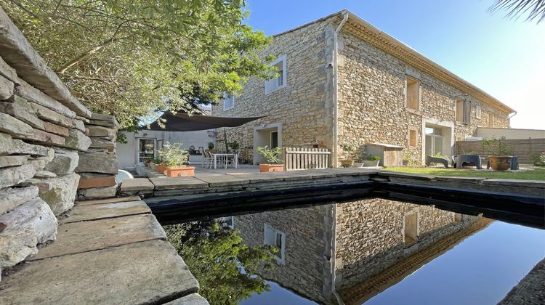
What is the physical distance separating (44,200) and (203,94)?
291 inches

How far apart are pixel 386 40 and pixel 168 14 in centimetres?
814

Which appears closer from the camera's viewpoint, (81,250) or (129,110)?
(81,250)

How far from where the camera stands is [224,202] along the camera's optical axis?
3.59 metres

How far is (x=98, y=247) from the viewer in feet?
4.16

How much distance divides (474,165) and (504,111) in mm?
14683

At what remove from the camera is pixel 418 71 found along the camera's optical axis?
9484 mm

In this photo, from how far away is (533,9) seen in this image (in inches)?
69.4

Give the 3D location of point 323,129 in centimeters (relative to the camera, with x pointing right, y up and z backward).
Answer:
(160, 72, -714)

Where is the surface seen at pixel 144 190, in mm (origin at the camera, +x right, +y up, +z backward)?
(-1660, -494, -2957)

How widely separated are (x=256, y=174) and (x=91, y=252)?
346 cm

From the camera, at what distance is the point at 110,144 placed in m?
2.59

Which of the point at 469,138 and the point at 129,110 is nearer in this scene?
the point at 129,110

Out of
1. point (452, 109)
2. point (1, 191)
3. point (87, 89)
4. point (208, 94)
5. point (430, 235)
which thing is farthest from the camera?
point (452, 109)

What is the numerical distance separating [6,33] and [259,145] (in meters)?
9.02

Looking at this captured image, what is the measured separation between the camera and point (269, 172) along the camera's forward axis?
5195mm

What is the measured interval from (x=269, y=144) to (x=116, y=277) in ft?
30.2

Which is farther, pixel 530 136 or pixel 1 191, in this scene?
pixel 530 136

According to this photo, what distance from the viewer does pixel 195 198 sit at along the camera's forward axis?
11.0ft

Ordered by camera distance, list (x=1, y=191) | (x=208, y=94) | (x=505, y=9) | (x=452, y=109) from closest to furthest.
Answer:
(x=1, y=191)
(x=505, y=9)
(x=208, y=94)
(x=452, y=109)

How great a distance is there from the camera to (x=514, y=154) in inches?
426

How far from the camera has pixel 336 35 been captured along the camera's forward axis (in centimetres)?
683

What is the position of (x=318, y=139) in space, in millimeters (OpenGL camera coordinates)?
(1469, 405, -7270)
